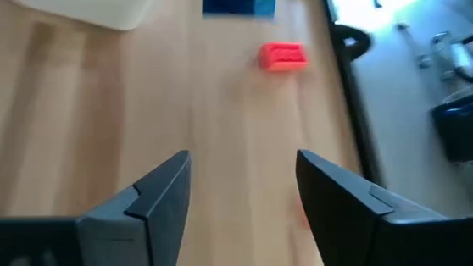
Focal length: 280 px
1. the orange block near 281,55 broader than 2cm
yes
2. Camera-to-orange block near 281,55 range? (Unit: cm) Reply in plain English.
About 36.3cm from the camera.
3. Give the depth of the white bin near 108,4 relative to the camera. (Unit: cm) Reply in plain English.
I'd say 25.1cm.
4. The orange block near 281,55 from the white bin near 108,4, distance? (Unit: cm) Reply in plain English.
My estimate is 21.6cm.
